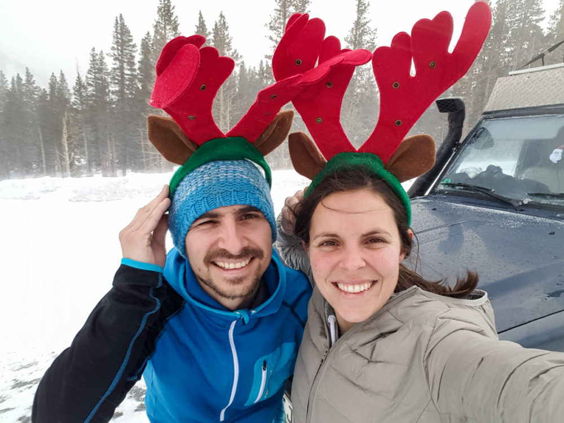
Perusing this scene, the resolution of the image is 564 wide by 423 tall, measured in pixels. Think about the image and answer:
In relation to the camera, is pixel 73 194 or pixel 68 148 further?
pixel 68 148

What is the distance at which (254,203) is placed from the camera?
5.58 ft

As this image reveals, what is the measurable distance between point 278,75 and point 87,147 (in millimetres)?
51421

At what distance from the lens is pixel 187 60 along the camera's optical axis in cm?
133

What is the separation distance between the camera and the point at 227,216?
1.68 meters

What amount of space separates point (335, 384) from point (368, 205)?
76cm

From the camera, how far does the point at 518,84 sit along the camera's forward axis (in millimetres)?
3197

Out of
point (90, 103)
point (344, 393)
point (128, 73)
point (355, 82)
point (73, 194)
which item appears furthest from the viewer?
point (90, 103)

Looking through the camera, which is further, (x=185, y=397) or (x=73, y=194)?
(x=73, y=194)

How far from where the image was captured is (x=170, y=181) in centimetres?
192

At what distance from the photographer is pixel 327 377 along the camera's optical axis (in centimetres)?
132

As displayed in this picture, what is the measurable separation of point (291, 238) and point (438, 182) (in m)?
1.94

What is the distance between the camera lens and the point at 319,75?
4.52 feet

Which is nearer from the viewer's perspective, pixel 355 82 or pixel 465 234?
pixel 465 234

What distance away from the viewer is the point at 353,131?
82.5ft

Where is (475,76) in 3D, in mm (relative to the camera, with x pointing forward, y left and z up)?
(9875, -6106, 4252)

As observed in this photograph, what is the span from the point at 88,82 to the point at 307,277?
40.6 m

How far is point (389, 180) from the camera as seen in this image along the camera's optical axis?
1549mm

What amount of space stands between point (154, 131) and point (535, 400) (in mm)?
1914

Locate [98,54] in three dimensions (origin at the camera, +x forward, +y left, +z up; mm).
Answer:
(31547, 18481, 15804)

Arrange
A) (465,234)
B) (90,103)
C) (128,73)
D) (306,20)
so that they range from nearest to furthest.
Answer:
(306,20) → (465,234) → (128,73) → (90,103)

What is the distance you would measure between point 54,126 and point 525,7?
4770 cm

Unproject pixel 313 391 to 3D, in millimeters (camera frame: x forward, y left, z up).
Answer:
(1374, -140, -790)
